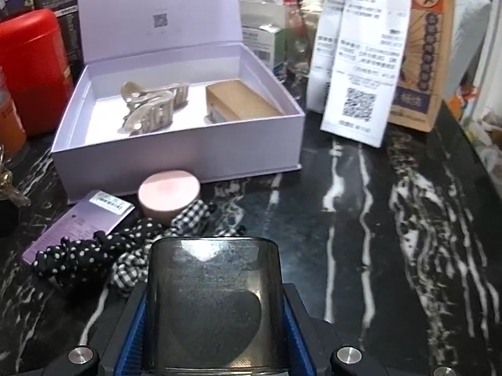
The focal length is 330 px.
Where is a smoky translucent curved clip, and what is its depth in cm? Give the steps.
Pixel: (217, 304)
Edge pixels: (145, 308), (282, 306)
Apparent size = √((282 − 145)² + (308 − 306)²) = 137 px
Physical size ≈ 4.3 cm
Distance = focal length × physical size ÷ apparent size = 330 × 4.3 ÷ 137 = 10.4 cm
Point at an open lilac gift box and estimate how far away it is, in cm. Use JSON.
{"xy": [179, 153], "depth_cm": 27.6}
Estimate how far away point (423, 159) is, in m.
0.32
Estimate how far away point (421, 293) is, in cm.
20.6
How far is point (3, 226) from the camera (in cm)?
13.1
